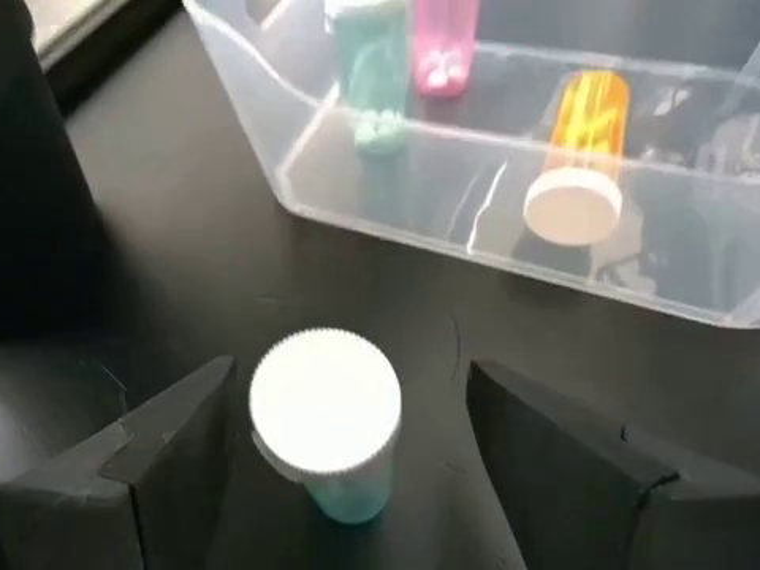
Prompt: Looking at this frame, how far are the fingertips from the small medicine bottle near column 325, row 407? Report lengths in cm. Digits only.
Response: 2.1

